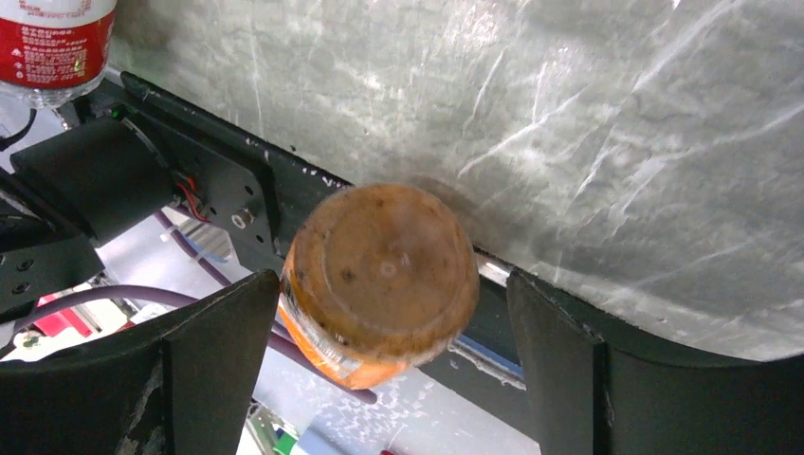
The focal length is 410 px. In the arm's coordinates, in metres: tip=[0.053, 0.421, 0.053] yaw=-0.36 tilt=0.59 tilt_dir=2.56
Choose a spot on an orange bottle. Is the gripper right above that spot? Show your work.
Orange bottle: at (380, 282)
Where the gripper would land: (393, 277)
Offset right in the image ≈ -0.001 m
Offset up in the image ≈ 0.005 m
Image right, in the arm's axes = (cos(yaw), sin(yaw)) = (cos(-0.36), sin(-0.36)) = (0.936, -0.352)
Image up, in the arm's axes = (-sin(yaw), cos(yaw)) = (0.352, 0.936)
Move = offset right × image right + offset up × image up = -0.001 × (0.936, -0.352) + 0.005 × (0.352, 0.936) = (0.001, 0.005) m
Goal = tip + move = (0.053, 0.421) + (0.001, 0.005) = (0.054, 0.426) m
Length of the move = √(0.001² + 0.005²) = 0.005 m
Lined up (within 0.02 m)? 0.005 < 0.02, so yes
